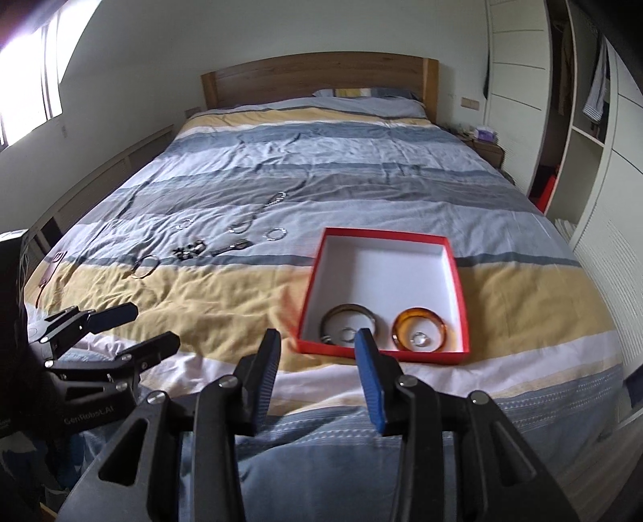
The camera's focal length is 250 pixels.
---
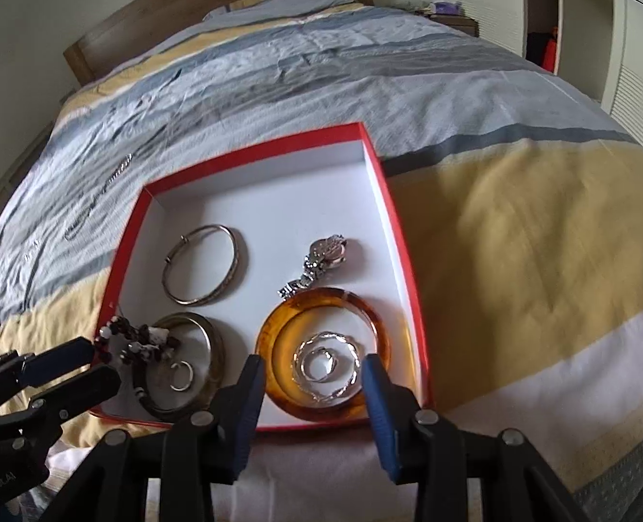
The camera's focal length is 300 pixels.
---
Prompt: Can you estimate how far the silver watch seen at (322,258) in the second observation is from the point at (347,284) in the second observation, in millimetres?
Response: 22 millimeters

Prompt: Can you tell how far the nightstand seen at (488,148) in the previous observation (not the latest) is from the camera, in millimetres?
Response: 1306 millimeters

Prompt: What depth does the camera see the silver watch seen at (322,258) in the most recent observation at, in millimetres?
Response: 187 millimeters

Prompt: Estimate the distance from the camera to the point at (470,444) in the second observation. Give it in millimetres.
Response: 66 millimeters

